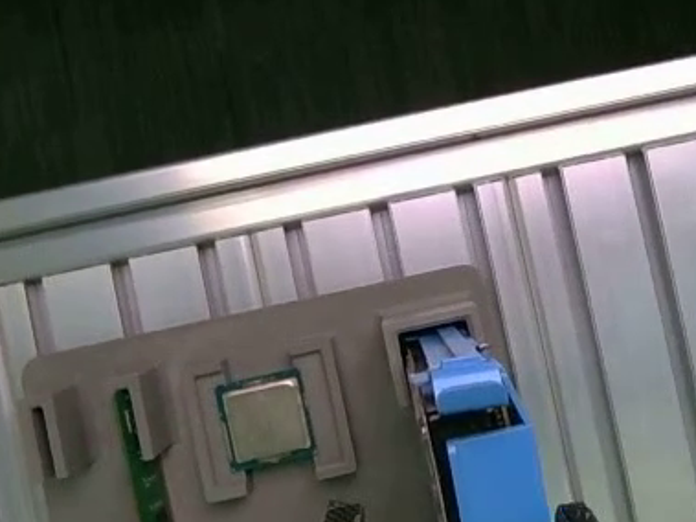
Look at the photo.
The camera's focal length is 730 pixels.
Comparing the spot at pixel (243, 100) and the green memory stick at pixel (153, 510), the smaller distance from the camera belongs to the green memory stick at pixel (153, 510).
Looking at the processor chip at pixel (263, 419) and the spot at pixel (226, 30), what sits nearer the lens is the processor chip at pixel (263, 419).
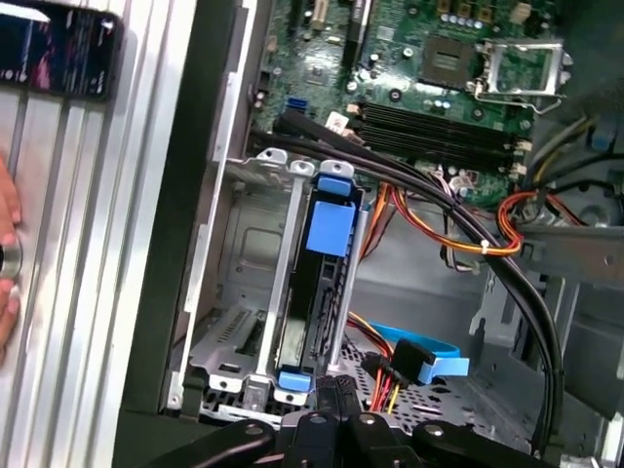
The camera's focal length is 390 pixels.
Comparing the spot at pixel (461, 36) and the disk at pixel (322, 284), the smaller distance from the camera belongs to the disk at pixel (322, 284).
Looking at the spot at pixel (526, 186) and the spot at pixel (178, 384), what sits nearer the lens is the spot at pixel (178, 384).
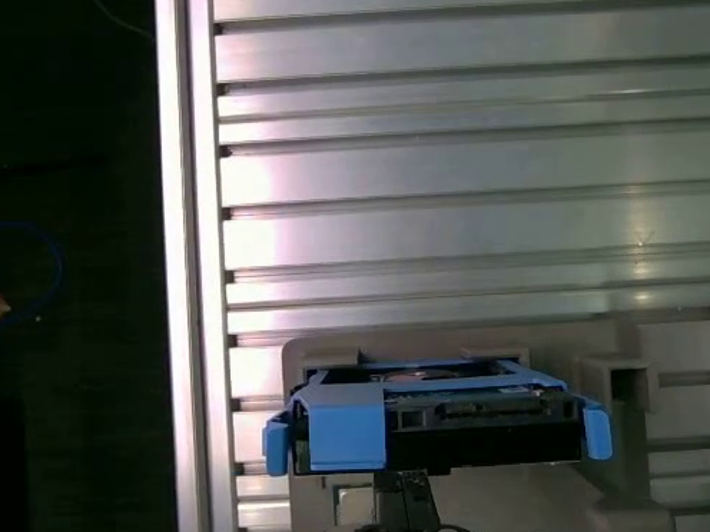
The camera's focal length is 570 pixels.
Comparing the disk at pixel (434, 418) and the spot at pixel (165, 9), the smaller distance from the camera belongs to the disk at pixel (434, 418).
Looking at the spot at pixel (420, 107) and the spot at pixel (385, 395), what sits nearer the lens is the spot at pixel (385, 395).
